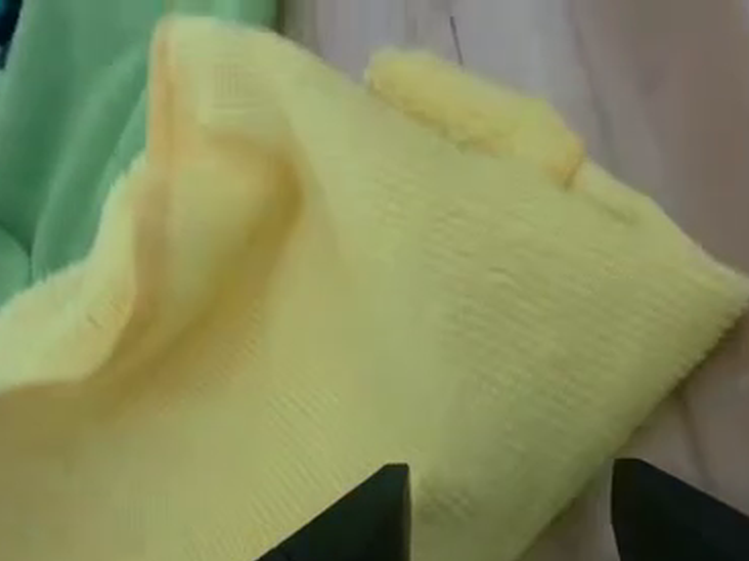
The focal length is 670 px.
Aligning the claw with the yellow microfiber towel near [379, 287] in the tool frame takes 0.9 inches to the left and 1.1 inches up.
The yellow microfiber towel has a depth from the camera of 4.8 inches.
